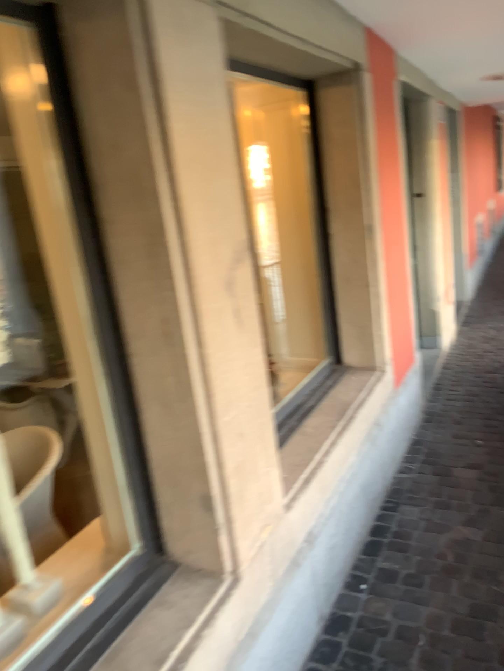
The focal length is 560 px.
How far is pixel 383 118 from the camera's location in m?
2.84

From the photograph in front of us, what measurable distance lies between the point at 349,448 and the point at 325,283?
878 millimetres

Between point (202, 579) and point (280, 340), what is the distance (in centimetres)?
172

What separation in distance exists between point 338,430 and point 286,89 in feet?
5.06

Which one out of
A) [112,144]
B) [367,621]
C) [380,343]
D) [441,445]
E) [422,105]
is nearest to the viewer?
[112,144]

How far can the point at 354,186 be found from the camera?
2.54 metres

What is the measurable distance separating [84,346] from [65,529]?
6.56 feet

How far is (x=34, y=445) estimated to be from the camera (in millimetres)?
2965

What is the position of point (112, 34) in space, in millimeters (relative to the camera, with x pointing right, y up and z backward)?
(-281, 601, -1113)

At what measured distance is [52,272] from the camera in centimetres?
151

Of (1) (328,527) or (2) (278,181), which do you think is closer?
(1) (328,527)

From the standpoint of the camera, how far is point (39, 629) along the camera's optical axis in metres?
1.37

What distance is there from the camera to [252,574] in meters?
1.51

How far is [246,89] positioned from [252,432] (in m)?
1.76

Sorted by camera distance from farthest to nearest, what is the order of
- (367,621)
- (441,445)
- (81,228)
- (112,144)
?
(441,445) > (367,621) > (81,228) > (112,144)

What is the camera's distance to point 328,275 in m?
2.70

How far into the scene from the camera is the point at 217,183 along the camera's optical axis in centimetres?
135

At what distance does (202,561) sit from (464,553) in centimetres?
121

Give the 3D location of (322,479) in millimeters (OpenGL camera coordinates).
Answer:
(249, -522, -1981)

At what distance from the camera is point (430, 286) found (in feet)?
14.9

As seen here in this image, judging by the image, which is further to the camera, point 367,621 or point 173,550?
point 367,621

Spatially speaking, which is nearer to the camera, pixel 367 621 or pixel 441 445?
pixel 367 621

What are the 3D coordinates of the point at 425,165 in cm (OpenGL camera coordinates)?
(132, 130, -427)
